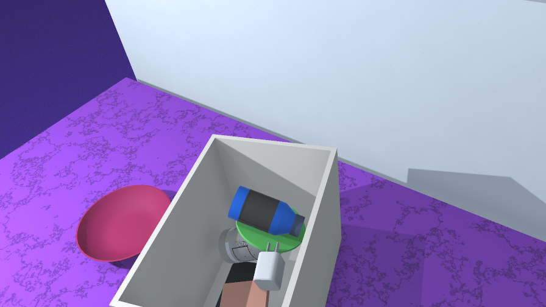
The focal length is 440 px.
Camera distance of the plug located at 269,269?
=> Roughly 555 millimetres.
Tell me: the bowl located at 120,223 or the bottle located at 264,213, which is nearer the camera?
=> The bottle.
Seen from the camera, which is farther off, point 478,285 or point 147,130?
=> Point 147,130.
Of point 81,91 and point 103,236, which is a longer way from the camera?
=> Point 81,91.
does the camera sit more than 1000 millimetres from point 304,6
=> No.
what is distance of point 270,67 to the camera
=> Roughly 942 millimetres.
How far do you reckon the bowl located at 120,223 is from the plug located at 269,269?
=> Roughly 444 millimetres.
